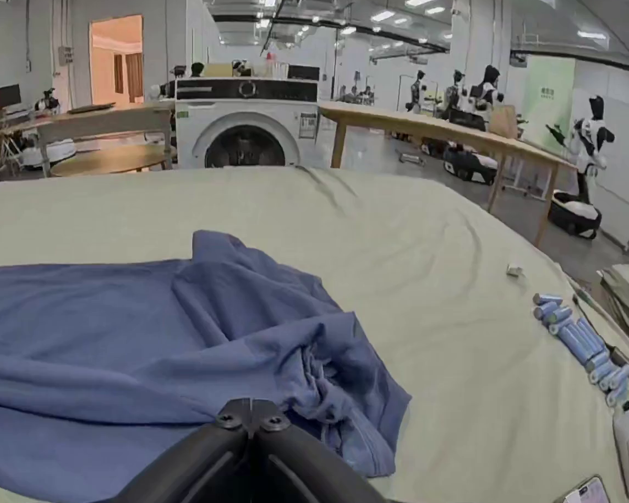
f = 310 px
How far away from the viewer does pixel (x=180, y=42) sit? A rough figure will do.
About 460 cm.
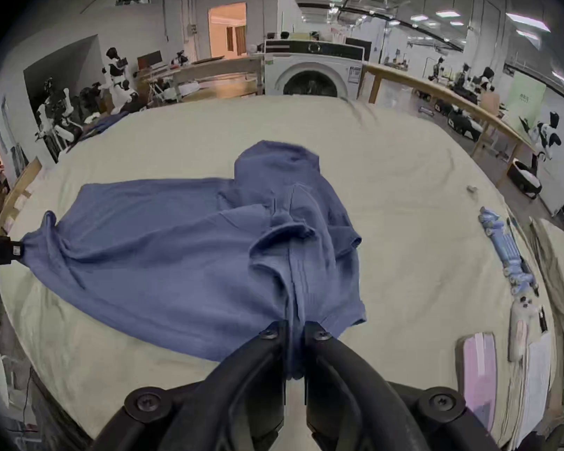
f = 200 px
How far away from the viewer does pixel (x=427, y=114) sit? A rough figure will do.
About 287 cm.
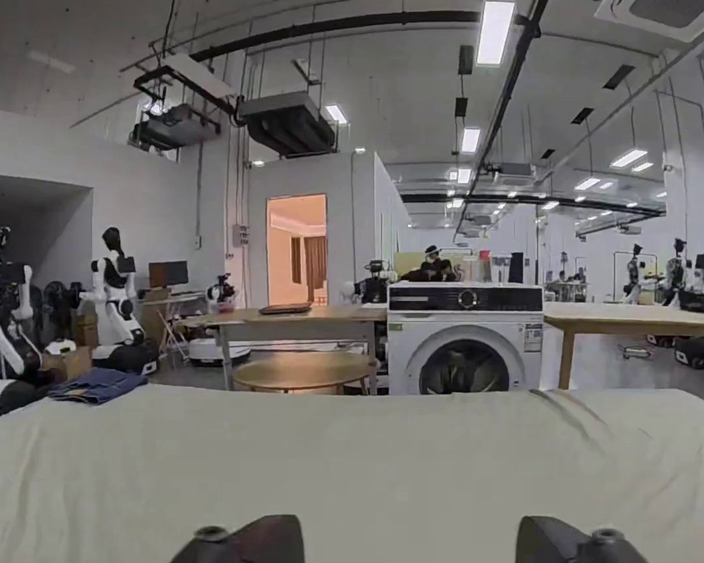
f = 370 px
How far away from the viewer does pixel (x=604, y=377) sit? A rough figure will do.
About 285 cm.
